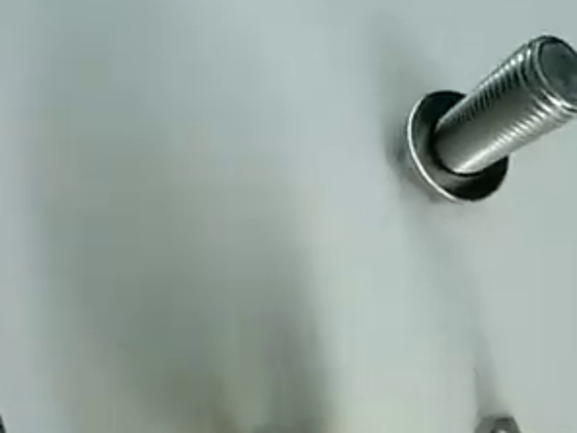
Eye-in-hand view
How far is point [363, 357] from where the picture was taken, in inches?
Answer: 4.8 in
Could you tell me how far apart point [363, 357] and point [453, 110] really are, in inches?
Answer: 3.1 in
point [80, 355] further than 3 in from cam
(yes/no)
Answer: yes
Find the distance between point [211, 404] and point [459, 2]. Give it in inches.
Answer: 7.2 in
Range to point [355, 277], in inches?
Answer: 4.9 in
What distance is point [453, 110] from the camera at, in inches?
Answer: 4.3 in
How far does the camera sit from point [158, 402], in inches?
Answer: 4.4 in
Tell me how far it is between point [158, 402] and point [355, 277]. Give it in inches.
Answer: 2.9 in
